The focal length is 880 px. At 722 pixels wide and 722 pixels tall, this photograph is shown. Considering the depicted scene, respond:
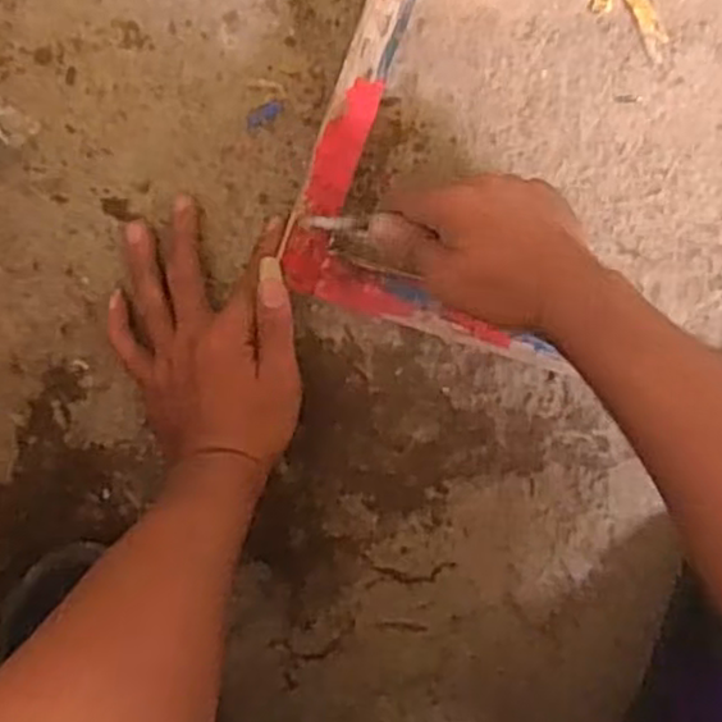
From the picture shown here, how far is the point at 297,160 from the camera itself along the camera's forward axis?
0.560 m

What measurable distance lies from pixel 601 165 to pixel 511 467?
0.698 ft

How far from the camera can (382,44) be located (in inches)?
20.14

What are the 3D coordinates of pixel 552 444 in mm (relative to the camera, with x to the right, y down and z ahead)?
(130, 53, 611)

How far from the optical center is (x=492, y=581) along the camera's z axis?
0.626 meters

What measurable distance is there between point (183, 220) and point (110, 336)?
8.6cm

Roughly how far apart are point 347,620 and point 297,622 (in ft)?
0.108

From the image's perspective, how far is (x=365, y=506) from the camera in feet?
2.005

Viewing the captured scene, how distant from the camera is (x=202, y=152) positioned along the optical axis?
21.76 inches

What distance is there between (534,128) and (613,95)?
0.196 feet

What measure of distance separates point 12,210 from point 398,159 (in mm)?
245

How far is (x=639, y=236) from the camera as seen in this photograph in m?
0.590

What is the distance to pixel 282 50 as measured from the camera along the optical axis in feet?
1.780

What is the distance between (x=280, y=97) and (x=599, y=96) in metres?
0.214

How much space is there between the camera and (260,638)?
2.024 feet

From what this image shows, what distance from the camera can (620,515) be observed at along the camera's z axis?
0.623 meters

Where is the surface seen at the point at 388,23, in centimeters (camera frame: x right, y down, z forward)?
(1.7, -20.5, 50.9)

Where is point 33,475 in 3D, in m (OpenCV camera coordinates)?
(-0.207, 0.068, 0.591)
